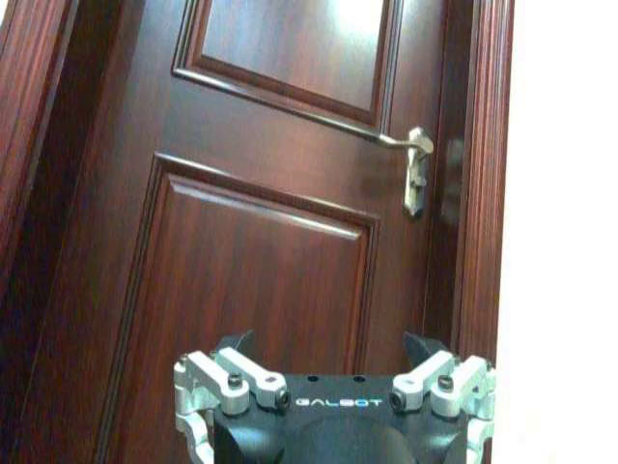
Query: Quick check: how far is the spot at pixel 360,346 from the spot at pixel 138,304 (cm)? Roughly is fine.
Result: 40 cm
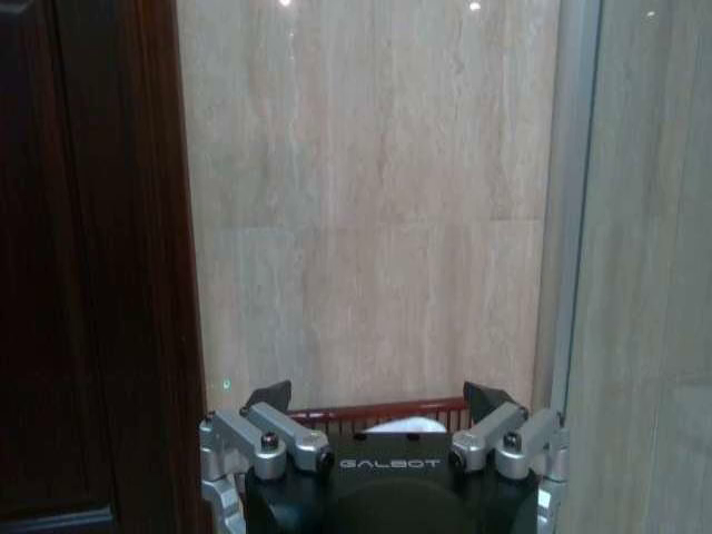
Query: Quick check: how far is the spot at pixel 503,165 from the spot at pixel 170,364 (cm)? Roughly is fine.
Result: 46 cm
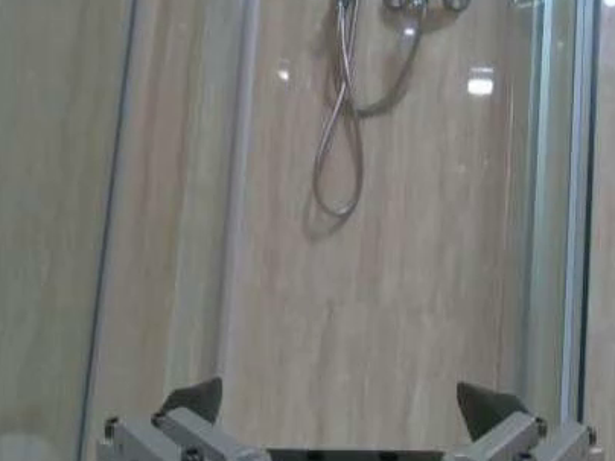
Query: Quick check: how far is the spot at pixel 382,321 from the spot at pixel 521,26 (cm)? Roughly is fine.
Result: 61 cm
